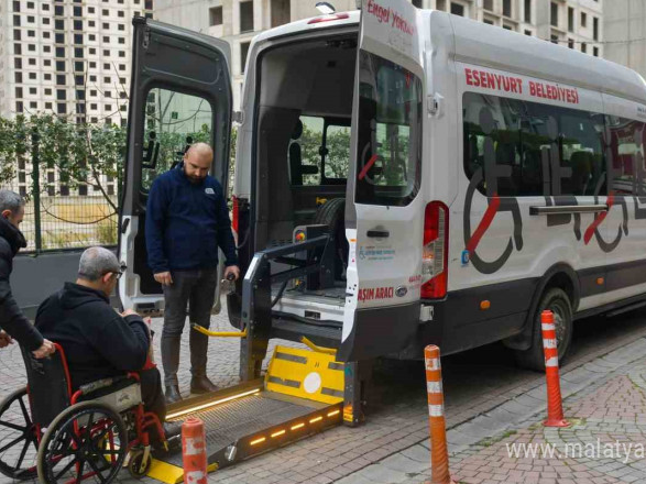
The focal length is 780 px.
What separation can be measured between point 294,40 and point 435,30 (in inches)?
46.0

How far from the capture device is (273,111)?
6.57 meters

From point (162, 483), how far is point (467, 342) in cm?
243

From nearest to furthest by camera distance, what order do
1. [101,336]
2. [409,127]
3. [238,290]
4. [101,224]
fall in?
[101,336] < [409,127] < [238,290] < [101,224]

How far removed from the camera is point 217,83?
22.1 ft

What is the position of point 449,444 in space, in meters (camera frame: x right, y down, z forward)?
(0.83, 1.33, 5.13)

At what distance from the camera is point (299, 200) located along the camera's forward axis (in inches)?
278

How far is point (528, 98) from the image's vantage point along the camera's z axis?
20.7 feet

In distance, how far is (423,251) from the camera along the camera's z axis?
532 centimetres

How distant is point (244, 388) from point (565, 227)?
3.05 m

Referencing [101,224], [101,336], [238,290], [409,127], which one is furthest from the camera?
[101,224]

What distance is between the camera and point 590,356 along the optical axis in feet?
24.5

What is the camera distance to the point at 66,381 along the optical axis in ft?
13.6

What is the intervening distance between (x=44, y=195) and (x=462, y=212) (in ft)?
21.0

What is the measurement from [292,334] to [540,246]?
7.13 feet

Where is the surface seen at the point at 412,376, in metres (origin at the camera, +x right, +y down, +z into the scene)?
(0.78, 1.18, 6.81)

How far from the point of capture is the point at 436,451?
4264 millimetres

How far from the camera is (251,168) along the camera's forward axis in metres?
6.51

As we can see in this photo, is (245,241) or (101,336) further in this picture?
(245,241)

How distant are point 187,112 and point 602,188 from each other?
3877 millimetres

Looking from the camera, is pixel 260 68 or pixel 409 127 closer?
pixel 409 127

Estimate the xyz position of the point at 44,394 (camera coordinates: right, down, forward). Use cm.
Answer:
(-149, 81, 415)

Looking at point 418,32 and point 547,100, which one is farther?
point 547,100
